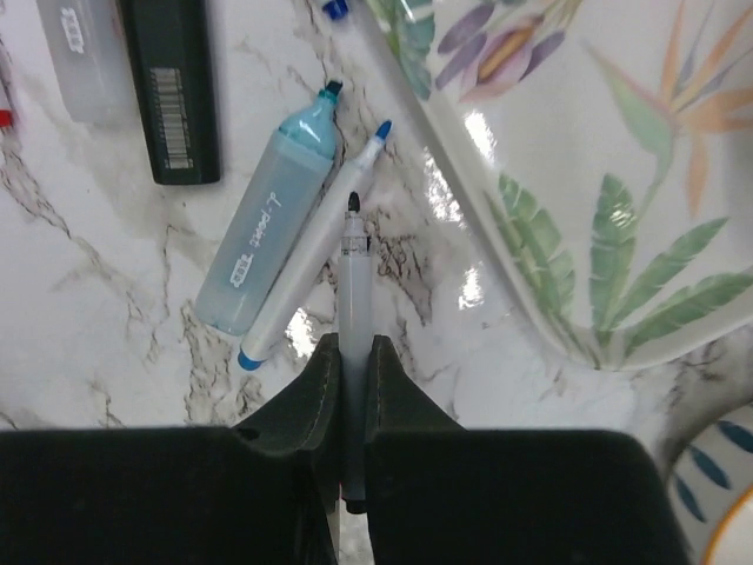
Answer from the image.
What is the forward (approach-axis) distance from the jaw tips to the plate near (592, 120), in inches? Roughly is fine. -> roughly 3 inches
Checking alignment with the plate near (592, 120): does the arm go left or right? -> right
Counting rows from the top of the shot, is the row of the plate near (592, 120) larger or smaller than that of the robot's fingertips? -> smaller
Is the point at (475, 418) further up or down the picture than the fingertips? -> down
